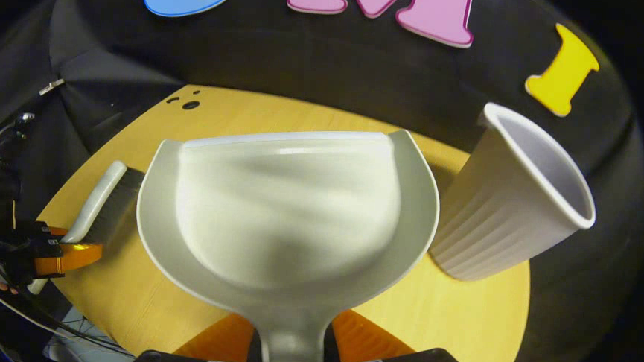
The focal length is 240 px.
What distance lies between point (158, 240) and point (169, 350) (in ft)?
0.67

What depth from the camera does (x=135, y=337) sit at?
0.531 ft

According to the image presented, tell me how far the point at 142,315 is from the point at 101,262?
0.12 metres

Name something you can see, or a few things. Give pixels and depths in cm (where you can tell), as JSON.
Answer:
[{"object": "dustpan", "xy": [288, 211], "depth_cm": 16.6}, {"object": "white ribbed bin", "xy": [507, 199]}]

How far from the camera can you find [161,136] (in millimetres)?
400

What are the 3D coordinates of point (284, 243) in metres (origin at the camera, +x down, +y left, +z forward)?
(0.048, 0.025, 0.154)

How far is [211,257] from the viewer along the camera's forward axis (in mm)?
142

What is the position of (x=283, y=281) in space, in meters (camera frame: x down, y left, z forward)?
(0.073, 0.024, 0.138)

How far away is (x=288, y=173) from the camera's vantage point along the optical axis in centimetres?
17.9

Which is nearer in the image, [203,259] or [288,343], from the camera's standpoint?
[288,343]

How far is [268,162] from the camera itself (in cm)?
18.1

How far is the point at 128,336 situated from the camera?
15.9 cm

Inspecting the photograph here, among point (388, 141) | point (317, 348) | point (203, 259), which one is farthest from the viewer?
point (388, 141)

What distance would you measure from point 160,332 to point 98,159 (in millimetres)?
435

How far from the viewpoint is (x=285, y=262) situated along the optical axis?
0.15m

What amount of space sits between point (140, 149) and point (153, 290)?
1.064 feet

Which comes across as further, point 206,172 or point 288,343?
point 206,172

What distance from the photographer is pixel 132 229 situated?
0.862 ft
